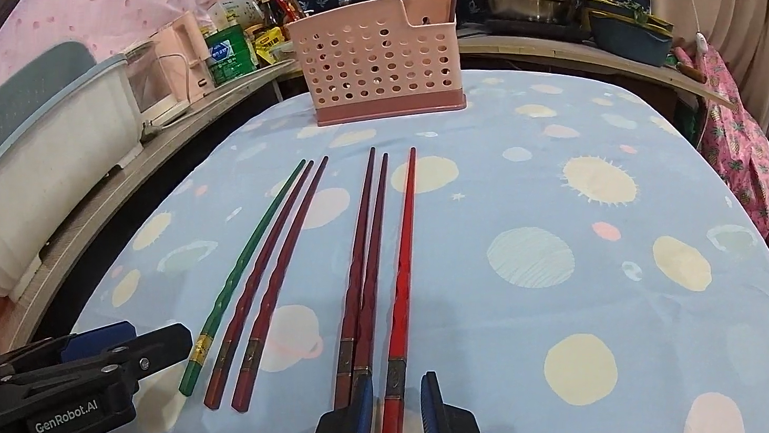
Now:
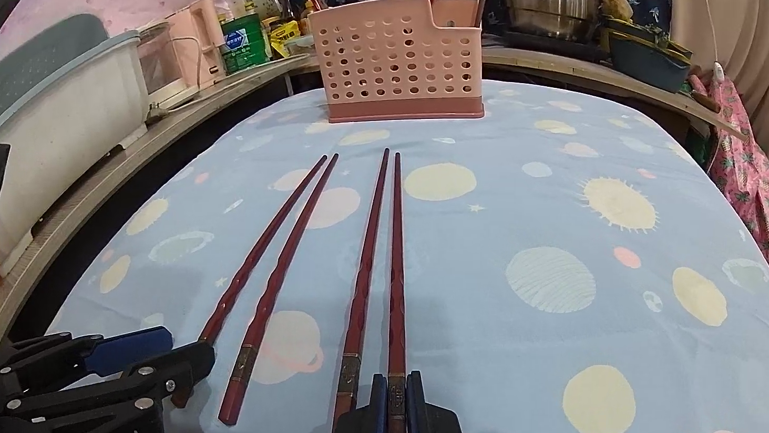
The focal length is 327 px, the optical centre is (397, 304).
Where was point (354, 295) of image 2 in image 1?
[348, 287]
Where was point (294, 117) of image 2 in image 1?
[285, 123]
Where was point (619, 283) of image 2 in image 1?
[599, 256]
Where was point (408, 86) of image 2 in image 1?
[390, 84]
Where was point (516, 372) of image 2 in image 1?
[499, 345]
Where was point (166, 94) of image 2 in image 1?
[158, 111]
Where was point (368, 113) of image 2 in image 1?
[354, 114]
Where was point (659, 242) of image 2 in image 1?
[640, 215]
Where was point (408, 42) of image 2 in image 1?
[385, 43]
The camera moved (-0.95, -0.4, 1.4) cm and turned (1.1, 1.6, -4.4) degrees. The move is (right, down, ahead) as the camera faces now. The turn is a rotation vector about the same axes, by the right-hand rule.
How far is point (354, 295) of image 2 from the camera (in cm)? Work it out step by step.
Same point in image 1: (348, 287)
Lens distortion: small
With the camera's turn undone = (348, 287) rotated by (-1.1, -1.6, 4.4) degrees = (340, 289)
Shift in x = 340 - 354 = -14 px
Pixels from centre = 340 - 397 = -57 px
Depth = (focal length * move right - pixels from centre * move ahead) / shift = (327 * (-0.95) - (-57) * 1.4) / (-14) = (-310.65 - (-79.8)) / (-14) = -230.85 / (-14) = 16.5 cm
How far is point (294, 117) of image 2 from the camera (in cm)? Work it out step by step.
Same point in image 1: (285, 123)
Lens distortion: too large to triangulate
Depth: about 38.6 cm
